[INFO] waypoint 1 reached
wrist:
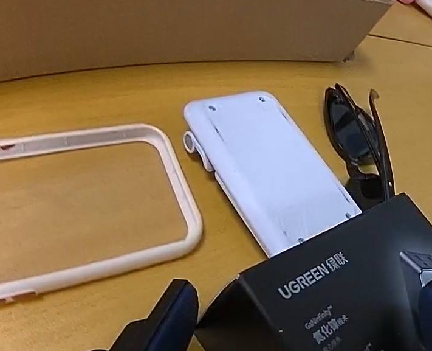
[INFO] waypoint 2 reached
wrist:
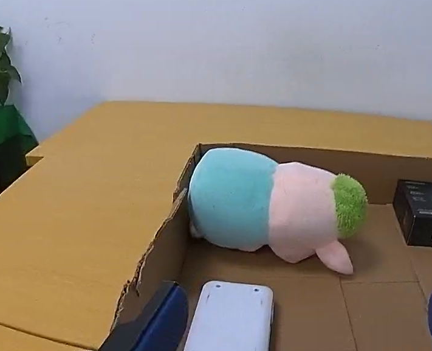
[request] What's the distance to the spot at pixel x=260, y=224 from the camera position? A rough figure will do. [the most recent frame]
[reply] about 355mm
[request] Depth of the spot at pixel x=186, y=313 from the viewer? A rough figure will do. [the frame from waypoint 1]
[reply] about 106mm
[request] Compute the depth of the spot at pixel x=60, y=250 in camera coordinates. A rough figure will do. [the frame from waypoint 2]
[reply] about 425mm
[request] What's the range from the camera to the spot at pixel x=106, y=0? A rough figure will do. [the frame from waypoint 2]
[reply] about 911mm
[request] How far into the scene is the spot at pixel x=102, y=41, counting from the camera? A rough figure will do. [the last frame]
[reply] about 965mm
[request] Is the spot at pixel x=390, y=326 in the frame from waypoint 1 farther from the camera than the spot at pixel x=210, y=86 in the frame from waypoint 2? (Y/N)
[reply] N
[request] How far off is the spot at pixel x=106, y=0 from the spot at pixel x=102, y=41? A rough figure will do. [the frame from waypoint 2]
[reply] about 115mm
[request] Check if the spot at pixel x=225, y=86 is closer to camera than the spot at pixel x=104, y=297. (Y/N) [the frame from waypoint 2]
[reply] N
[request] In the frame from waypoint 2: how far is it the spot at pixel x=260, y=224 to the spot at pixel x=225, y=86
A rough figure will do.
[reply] about 673mm
